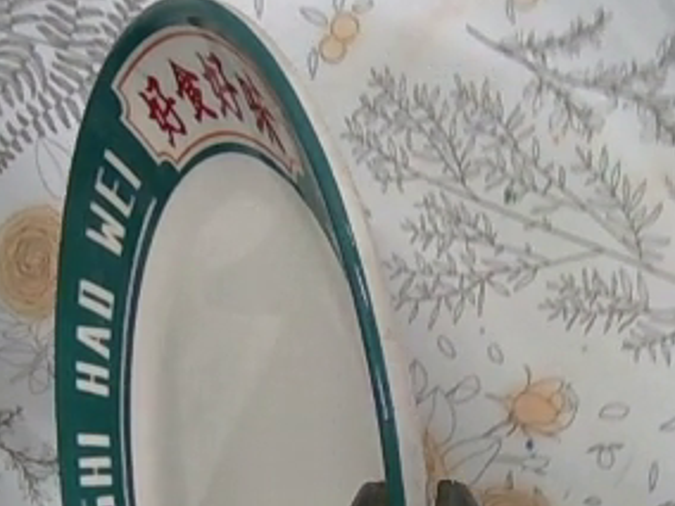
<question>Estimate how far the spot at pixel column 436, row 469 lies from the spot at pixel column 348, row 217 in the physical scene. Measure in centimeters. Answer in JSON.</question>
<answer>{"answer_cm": 17.5}</answer>
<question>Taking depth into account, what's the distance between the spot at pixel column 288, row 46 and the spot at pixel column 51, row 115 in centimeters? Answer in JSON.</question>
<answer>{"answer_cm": 9.1}</answer>
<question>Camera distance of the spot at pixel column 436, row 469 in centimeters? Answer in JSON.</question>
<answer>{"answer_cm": 28.1}</answer>
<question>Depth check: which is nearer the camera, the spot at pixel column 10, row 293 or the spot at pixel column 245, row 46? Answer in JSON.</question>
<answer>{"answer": "spot at pixel column 245, row 46"}</answer>
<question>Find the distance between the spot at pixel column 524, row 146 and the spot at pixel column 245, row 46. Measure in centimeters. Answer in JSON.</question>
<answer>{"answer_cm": 15.6}</answer>
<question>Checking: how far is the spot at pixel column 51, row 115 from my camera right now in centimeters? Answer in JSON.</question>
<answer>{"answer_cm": 34.8}</answer>
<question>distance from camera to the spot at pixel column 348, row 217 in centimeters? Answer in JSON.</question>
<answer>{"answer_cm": 12.4}</answer>
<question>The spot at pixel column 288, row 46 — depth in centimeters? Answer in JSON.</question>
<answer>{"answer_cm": 32.0}</answer>
